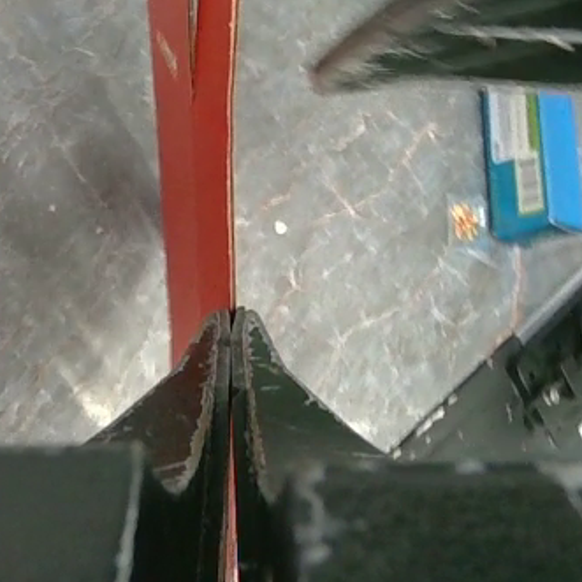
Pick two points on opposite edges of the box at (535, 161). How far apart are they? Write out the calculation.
True size: about 6.2 cm
Opposite edges: (487, 165), (578, 159)
Size in the image = sqrt((578 - 487)^2 + (165 - 159)^2) = 91 px
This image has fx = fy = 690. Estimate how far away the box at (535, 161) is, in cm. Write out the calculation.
Depth = focal length * true size / size in the image = 690 * 6.2 / 91 = 47.0 cm
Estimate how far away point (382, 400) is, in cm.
42.1
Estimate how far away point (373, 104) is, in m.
0.48
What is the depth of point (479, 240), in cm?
49.7
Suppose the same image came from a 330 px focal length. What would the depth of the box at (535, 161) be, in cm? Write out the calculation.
Depth = focal length * true size / size in the image = 330 * 6.2 / 91 = 22.5 cm
